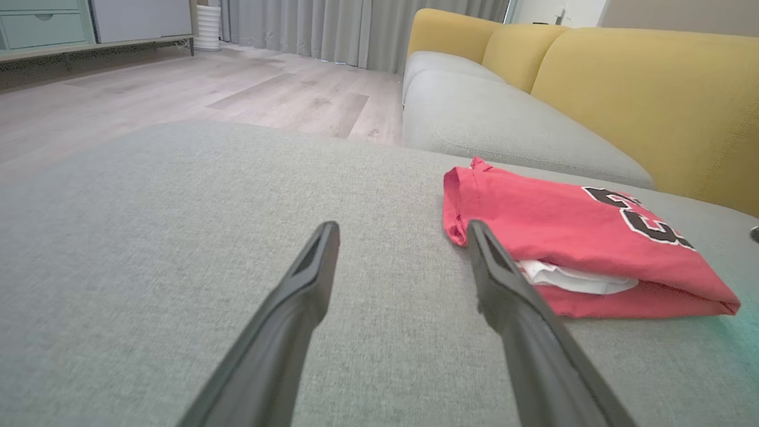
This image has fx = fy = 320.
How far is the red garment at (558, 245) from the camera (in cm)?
24.2
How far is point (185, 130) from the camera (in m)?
0.407
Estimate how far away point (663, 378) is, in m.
0.194
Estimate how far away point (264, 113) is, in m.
1.624
